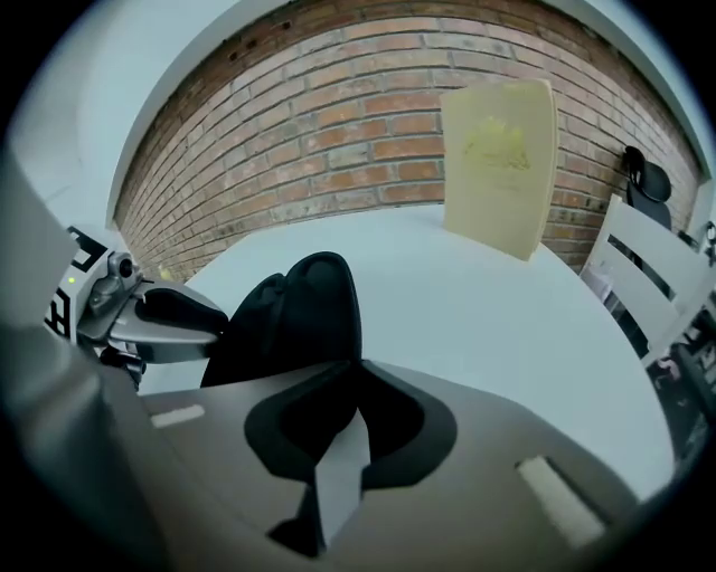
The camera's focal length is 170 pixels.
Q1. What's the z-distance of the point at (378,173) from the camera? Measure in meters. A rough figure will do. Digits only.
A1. 0.41

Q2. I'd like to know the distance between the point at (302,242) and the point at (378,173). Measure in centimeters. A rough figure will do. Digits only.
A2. 27

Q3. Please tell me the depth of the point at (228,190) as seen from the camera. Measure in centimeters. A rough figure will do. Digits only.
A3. 49

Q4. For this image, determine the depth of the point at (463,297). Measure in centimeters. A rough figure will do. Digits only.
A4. 16

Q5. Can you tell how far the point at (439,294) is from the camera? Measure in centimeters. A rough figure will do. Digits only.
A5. 17

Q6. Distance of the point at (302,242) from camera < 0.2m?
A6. no

